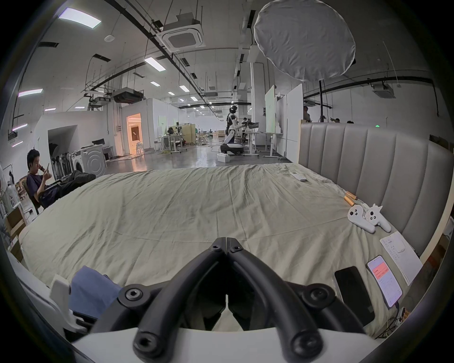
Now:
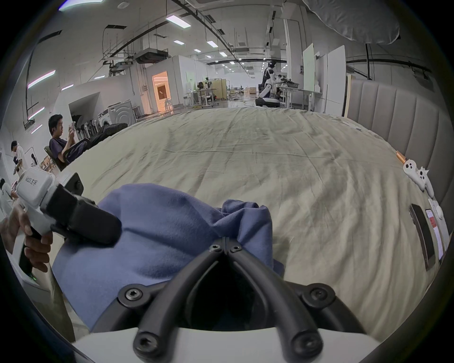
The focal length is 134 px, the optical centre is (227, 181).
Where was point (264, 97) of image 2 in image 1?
[228, 143]
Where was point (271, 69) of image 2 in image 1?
[233, 115]
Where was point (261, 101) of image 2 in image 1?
[226, 147]
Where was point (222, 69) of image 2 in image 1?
[193, 113]
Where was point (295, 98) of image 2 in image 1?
[259, 140]
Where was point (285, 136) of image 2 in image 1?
[210, 216]
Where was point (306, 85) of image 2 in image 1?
[268, 127]
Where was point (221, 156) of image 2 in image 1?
[150, 245]
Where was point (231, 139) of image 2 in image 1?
[163, 224]
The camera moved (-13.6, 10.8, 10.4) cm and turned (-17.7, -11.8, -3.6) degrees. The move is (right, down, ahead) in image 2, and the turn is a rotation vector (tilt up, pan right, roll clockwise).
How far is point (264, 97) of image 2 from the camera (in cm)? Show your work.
In image 1: (228, 143)
Lens distortion: too large to triangulate
Estimated depth ≈ 335.9 cm
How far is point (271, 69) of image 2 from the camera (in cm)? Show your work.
In image 1: (233, 115)
Lens distortion: too large to triangulate
Estimated depth ≈ 272.6 cm
